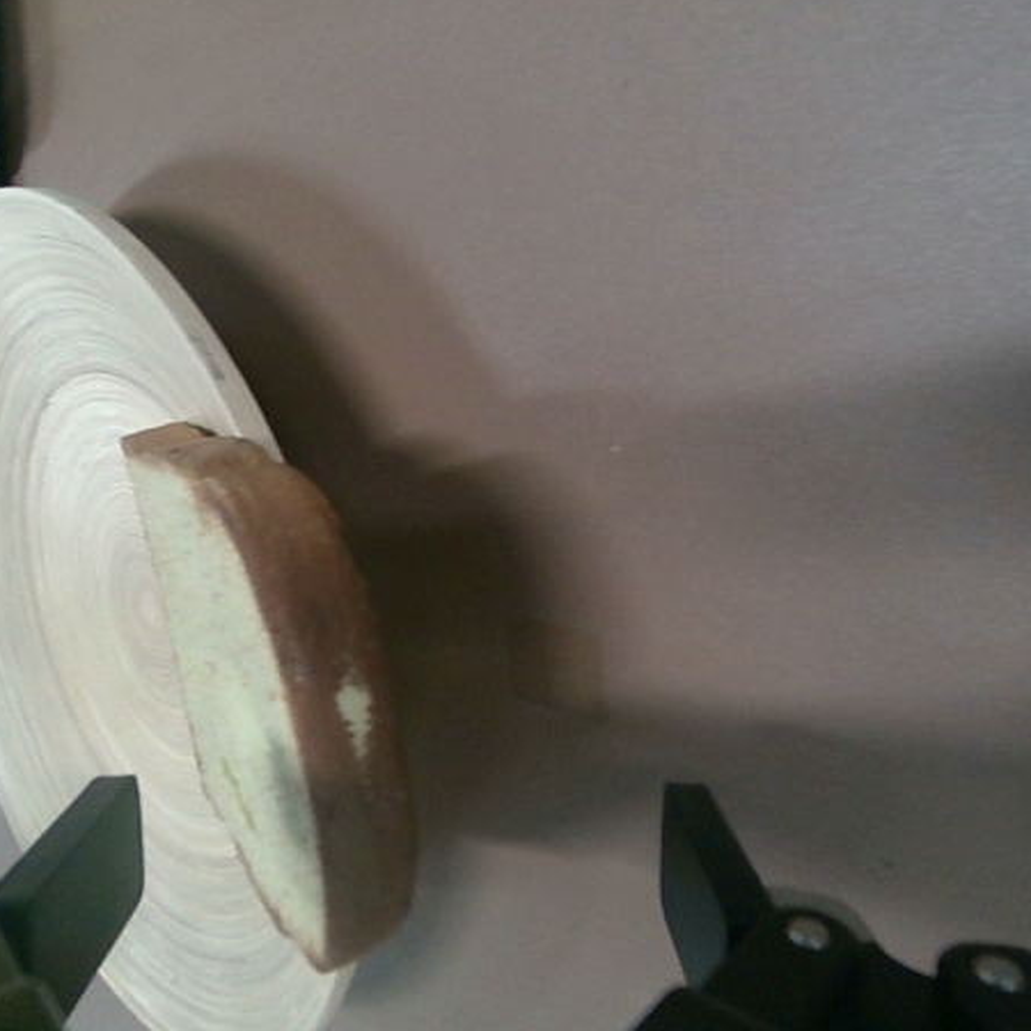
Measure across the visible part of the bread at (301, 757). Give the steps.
Physical span ≈ 11.4 cm
Endpoints: (225, 437), (350, 961)
Apparent span = √((350 - 225)² + (961 - 437)²) = 539 px
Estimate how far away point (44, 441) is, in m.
0.343
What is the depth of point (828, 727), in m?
0.171
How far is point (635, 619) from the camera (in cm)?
19.6
